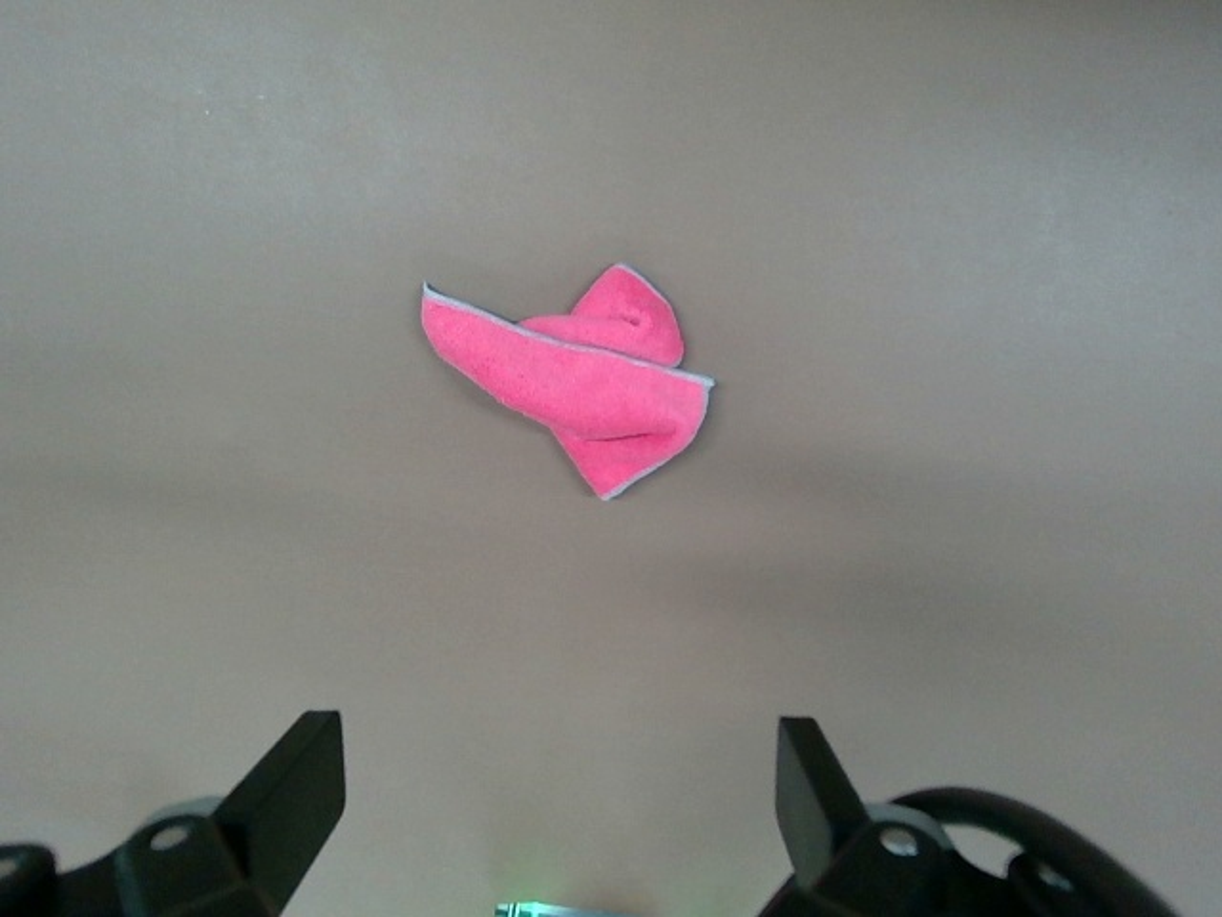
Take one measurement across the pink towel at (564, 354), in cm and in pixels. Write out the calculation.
Real size ≈ 12.7 cm
Endpoints: (518, 409), (635, 273)
Size in the image = √((635 − 518)² + (409 − 273)²) = 179 px
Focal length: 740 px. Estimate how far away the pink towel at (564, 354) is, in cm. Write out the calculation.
Distance = focal length × real size / size in the image = 740 × 12.7 / 179 = 52.5 cm
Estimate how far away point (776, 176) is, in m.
0.509
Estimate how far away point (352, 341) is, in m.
0.537
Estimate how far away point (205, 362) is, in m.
0.538
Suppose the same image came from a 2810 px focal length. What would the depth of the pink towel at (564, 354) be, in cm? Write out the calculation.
Distance = focal length × real size / size in the image = 2810 × 12.7 / 179 = 199.4 cm
